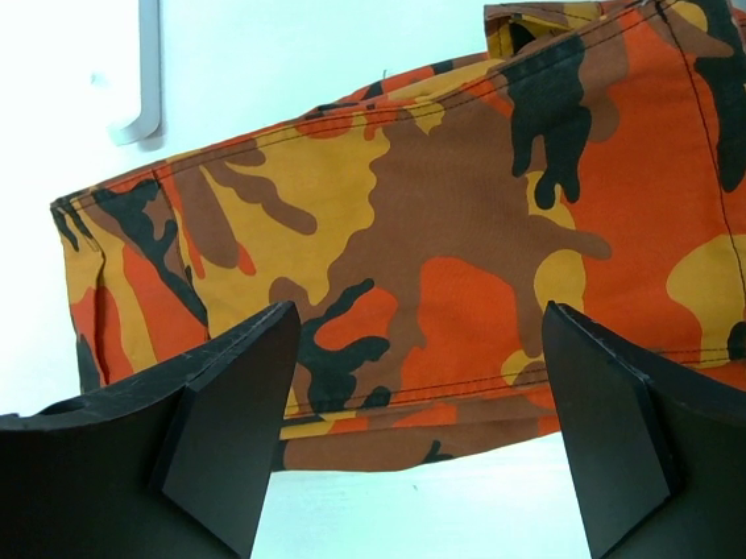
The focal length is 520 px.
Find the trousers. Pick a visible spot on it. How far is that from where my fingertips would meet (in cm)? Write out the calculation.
Where the fingertips would meet: at (417, 313), depth ≈ 14.9 cm
Trousers: at (450, 190), depth ≈ 30.1 cm
Ahead = object depth - fingertip depth = 30.1 - 14.9 = 15.2 cm
Right of the fingertips ≈ 1.9 cm
Down from the fingertips ≈ -5.0 cm
Total distance = √(ahead² + right² + down²) = √(15.2² + 1.9² + (-5.0)²) = 16.1 cm
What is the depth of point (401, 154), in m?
0.308
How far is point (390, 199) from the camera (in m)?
0.314
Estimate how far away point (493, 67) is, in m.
0.253
